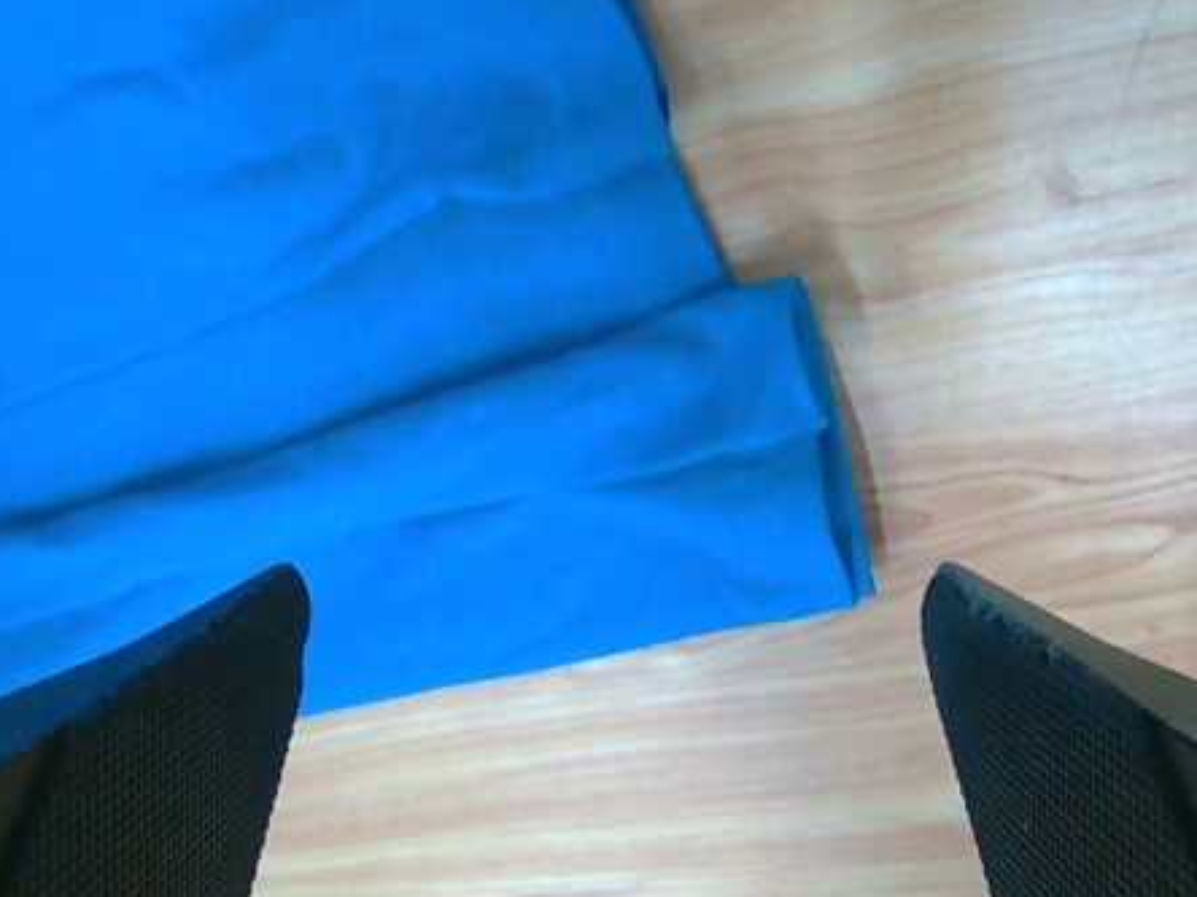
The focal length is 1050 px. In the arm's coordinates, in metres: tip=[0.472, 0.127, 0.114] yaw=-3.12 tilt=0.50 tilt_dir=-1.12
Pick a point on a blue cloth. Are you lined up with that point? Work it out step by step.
Blue cloth: at (238, 222)
Where the gripper would land: (706, 384)
Error right in the image ≈ -0.107 m
Error up in the image ≈ 0.031 m
Image right, in the arm's axes = (cos(yaw), sin(yaw)) = (cos(-3.12), sin(-3.12)) = (-1.000, -0.022)
Image up, in the arm's axes = (-sin(yaw), cos(yaw)) = (0.022, -1.000)
Move = error right × image right + error up × image up = -0.107 × (-1.000, -0.022) + 0.031 × (0.022, -1.000) = (0.108, -0.029) m
New position = tip + move = (0.472, 0.127) + (0.108, -0.029) = (0.580, 0.098) m
Length of the move = √(0.108² + (-0.029)²) = 0.112 m
Lined up (within 0.02 m)? 0.112 ≥ 0.02, so no
